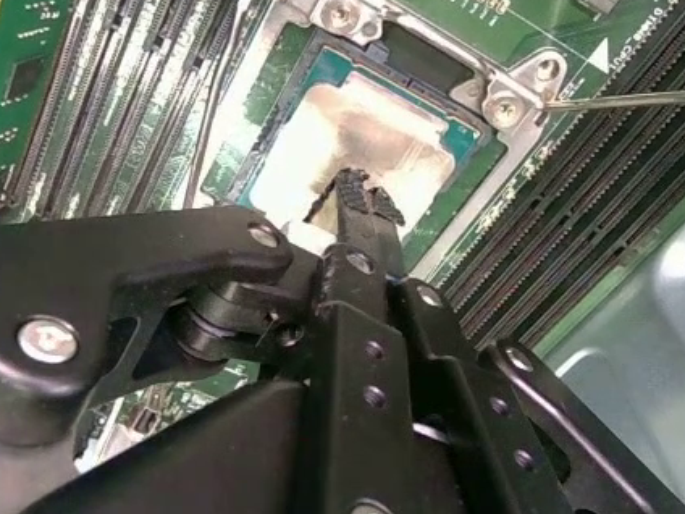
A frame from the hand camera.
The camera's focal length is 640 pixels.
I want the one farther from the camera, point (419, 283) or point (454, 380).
Of the pair point (419, 283) and point (454, 380), the one farther out is point (419, 283).
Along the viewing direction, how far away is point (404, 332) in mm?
The camera sees point (404, 332) at a depth of 117 millimetres.
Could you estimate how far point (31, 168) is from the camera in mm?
The z-distance from the camera to point (31, 168) is 166 millimetres.
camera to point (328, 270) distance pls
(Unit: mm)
The range from the camera to point (328, 270) is 116 millimetres.
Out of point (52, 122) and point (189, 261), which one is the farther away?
Of point (52, 122) and point (189, 261), the more distant from the viewpoint is point (52, 122).
